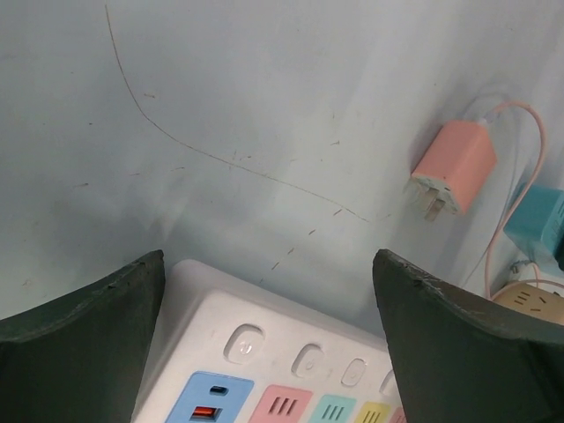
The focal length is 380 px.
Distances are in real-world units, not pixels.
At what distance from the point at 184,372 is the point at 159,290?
0.101ft

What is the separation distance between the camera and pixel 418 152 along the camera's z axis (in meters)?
0.237

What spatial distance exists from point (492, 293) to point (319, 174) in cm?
26.9

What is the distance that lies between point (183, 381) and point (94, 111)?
9.8 cm

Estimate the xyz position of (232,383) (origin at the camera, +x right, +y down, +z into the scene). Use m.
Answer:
(-0.020, 0.068, 0.149)

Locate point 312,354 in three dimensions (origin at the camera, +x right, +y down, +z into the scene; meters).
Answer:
(0.014, 0.065, 0.173)

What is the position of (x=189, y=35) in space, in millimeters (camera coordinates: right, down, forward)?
(-34, -63, 135)

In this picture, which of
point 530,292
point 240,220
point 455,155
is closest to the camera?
point 240,220

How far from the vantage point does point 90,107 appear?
0.122 m

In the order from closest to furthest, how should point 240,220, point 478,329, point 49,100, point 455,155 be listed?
point 478,329 < point 49,100 < point 240,220 < point 455,155

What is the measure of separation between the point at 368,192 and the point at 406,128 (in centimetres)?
4.5

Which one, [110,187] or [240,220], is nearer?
[110,187]

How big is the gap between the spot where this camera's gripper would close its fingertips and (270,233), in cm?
3.4

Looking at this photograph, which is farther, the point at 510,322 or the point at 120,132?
the point at 120,132

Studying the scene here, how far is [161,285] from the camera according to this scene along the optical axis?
0.144 meters

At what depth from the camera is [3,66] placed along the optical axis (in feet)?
0.346

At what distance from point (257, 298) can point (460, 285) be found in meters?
0.238

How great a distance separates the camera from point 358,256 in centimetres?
22.8

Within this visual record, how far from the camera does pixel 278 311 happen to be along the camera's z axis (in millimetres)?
154

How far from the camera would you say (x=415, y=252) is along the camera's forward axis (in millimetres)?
266

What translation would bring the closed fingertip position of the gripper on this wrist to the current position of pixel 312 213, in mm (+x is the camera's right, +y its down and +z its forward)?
(22, -18, 46)

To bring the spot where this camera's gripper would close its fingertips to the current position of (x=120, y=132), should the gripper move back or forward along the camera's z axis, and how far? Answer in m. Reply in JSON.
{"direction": "back", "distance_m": 0.020}

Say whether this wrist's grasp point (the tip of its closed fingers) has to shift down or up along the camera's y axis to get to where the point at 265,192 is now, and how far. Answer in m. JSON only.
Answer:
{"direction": "up", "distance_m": 0.028}

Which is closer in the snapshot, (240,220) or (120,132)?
(120,132)

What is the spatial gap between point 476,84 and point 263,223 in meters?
0.183

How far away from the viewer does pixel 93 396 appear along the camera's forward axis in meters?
0.090

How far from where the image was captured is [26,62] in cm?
10.8
